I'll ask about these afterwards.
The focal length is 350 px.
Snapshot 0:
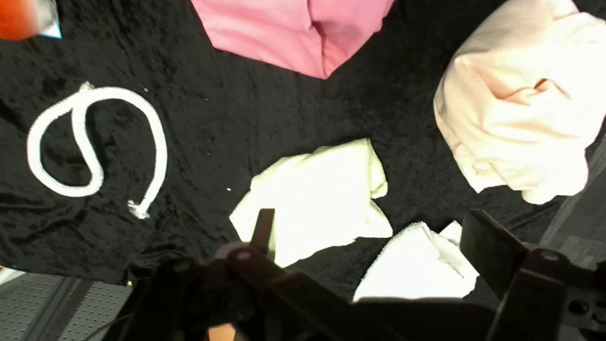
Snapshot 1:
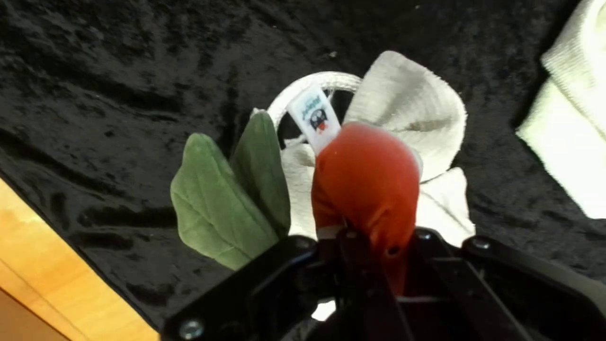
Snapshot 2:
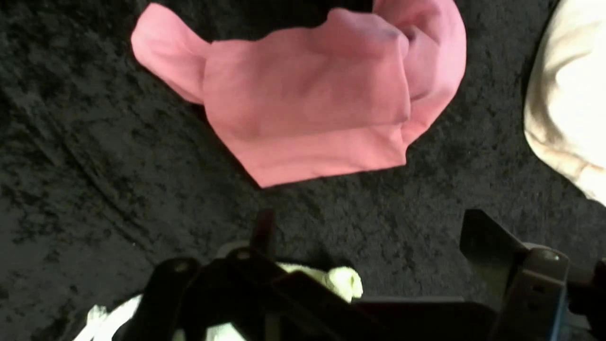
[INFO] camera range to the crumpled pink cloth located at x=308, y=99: 22cm
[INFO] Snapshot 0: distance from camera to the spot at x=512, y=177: 39cm
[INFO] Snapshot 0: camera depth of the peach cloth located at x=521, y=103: 37cm
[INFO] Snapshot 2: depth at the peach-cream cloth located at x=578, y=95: 29cm
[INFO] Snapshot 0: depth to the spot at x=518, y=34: 36cm
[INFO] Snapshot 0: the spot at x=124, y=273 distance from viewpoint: 59cm
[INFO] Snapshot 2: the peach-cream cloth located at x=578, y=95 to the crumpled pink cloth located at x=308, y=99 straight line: 24cm
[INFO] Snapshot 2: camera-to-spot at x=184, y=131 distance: 28cm
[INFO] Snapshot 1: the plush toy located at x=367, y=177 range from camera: 13cm
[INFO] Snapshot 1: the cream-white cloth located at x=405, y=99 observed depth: 25cm
